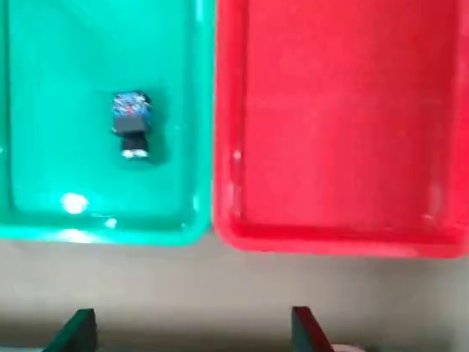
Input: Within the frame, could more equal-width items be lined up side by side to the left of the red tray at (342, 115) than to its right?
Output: Yes.
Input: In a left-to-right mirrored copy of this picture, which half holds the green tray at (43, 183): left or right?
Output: Right.
